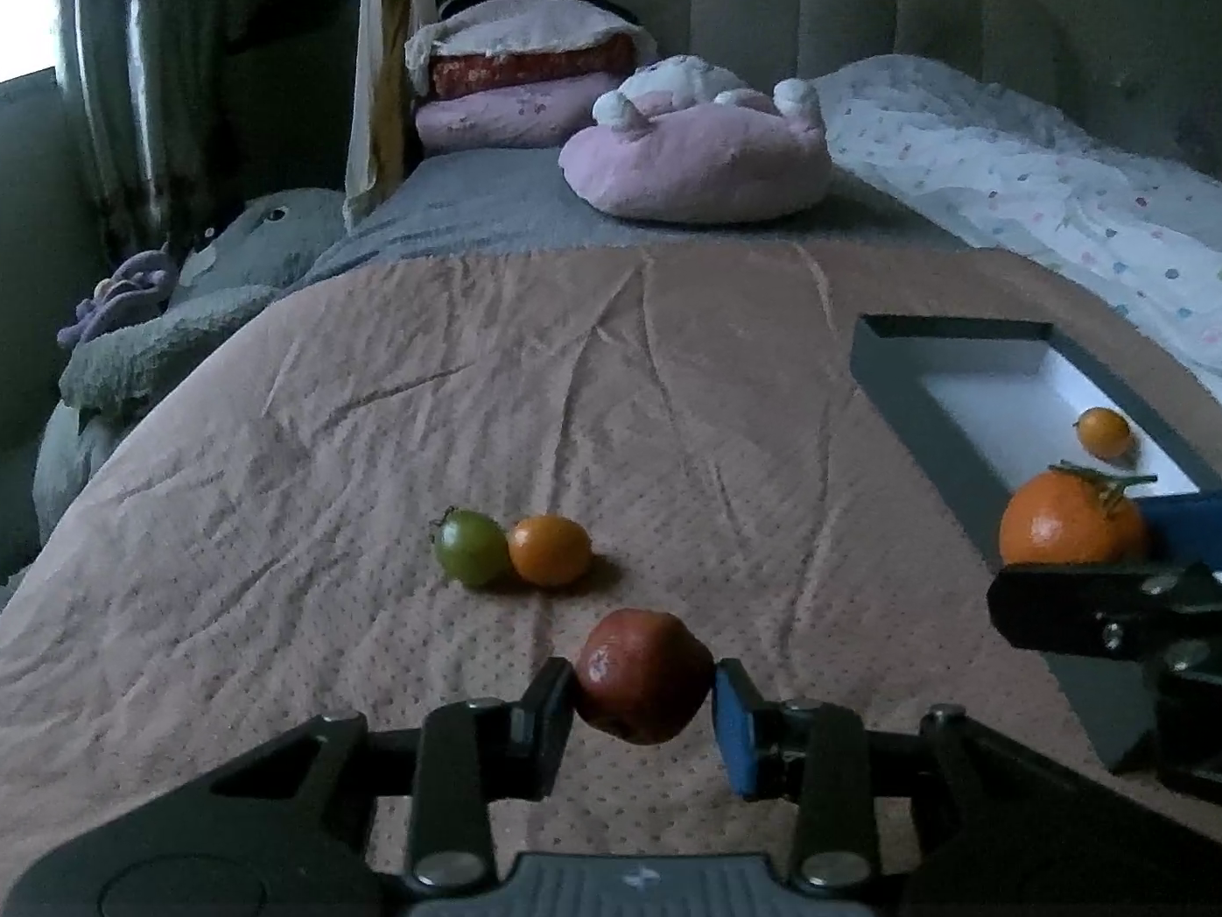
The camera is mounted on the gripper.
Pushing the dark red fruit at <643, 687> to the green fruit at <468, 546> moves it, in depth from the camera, farther
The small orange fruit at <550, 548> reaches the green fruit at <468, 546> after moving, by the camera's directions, 3.5 cm left, 0.0 cm up and 0.1 cm forward.
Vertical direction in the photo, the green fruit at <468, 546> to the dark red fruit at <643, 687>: down.
